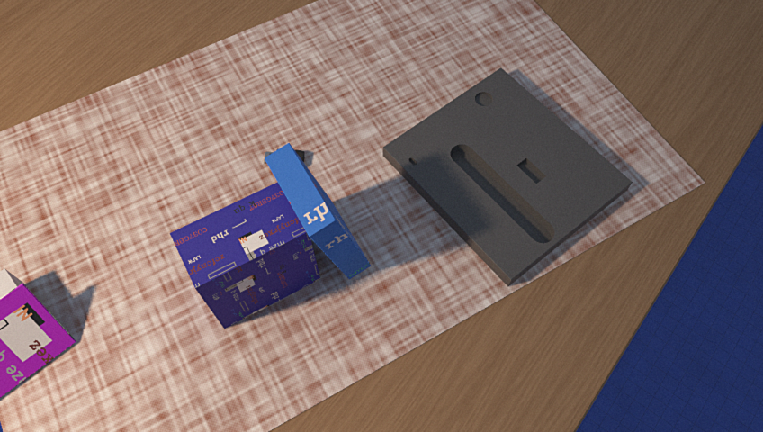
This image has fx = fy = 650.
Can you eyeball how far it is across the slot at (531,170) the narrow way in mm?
14 millimetres.

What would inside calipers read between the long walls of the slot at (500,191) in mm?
24 millimetres.

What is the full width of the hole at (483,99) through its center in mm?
19 millimetres.

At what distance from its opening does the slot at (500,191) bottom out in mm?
14 millimetres.

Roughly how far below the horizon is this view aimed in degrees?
62 deg.

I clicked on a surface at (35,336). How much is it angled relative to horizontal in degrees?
45 deg.

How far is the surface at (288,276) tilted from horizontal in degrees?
90 deg.

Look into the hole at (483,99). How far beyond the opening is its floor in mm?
4 millimetres.

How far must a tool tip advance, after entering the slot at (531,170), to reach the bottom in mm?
7 millimetres.

